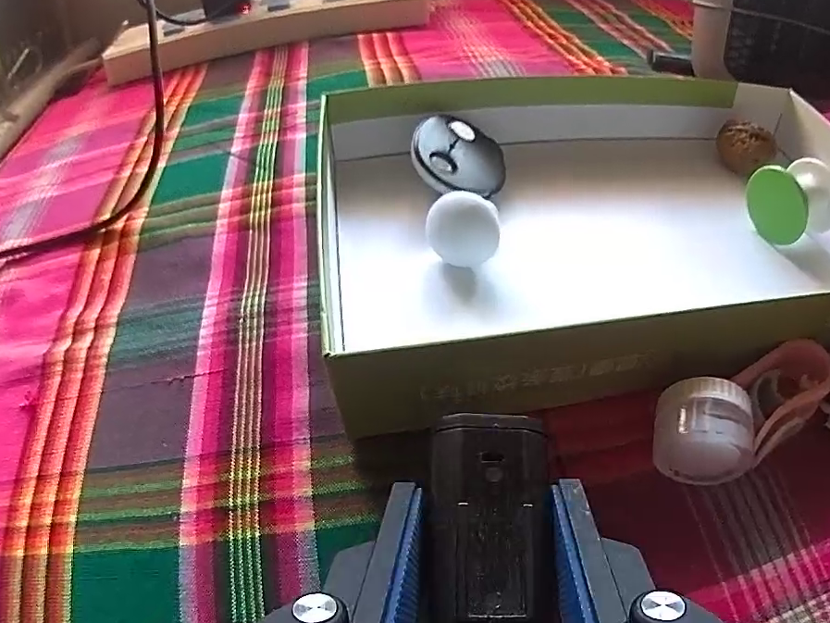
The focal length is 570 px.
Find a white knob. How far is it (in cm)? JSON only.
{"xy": [464, 229], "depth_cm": 18.0}
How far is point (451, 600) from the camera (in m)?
0.099
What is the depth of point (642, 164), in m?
0.243
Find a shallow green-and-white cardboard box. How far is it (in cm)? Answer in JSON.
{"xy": [614, 363], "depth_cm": 14.9}
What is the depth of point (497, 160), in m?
0.218
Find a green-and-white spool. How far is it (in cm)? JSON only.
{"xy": [795, 201], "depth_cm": 19.4}
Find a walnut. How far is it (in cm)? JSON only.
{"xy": [744, 147], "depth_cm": 23.3}
